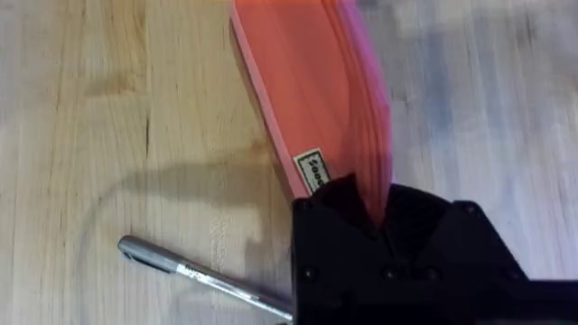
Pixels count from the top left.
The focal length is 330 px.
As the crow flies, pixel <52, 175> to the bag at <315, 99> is 20.0 centimetres.
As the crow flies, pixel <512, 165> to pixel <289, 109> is 20.5 centimetres.
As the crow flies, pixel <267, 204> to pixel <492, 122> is 20.6 centimetres.
